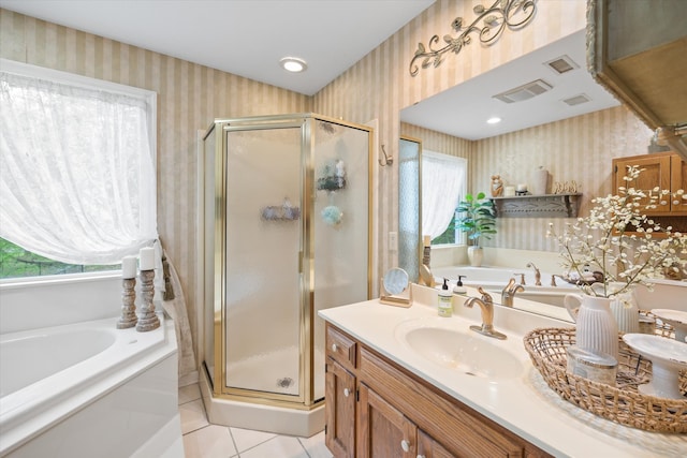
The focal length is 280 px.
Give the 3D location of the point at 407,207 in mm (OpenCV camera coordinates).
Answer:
(405, -136, 1760)

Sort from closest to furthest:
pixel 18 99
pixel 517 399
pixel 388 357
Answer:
pixel 517 399 < pixel 388 357 < pixel 18 99

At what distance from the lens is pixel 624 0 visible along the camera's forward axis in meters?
0.37

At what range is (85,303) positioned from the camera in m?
1.90

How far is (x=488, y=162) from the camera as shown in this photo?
4.44ft

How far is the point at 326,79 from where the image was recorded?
2.41 metres

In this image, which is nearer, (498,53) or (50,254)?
(498,53)

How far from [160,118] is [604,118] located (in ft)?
8.59

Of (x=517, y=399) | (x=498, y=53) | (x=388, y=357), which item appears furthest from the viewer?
(x=498, y=53)

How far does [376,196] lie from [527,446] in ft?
5.00

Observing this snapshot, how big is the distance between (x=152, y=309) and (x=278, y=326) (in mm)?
817

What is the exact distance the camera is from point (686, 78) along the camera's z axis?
41 centimetres

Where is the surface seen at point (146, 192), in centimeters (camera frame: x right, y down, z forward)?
(-145, -27, 204)

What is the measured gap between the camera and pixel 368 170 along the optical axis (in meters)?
2.01

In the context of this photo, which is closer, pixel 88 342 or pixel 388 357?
pixel 388 357

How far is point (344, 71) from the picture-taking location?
2.25m

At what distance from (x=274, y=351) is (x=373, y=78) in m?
2.02

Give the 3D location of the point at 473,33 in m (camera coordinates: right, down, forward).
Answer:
(0.63, -0.94, 1.34)

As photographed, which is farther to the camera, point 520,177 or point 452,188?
point 452,188

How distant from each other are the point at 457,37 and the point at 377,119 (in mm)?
663

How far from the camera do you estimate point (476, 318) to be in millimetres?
1340

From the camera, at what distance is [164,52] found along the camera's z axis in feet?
6.80

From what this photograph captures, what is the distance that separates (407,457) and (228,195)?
66.5 inches
